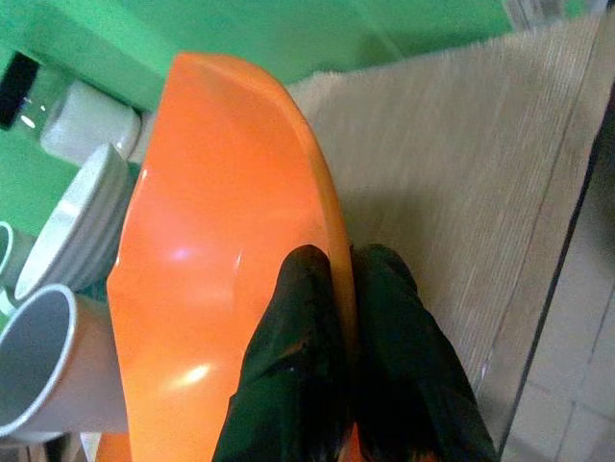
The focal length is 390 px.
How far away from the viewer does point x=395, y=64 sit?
207 mm.
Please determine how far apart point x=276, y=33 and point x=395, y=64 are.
68 mm.
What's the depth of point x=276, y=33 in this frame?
216 mm.
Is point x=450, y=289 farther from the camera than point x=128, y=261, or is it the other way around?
Point x=128, y=261.
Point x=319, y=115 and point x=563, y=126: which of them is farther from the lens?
Point x=319, y=115.
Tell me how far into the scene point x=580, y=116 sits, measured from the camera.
137 mm.
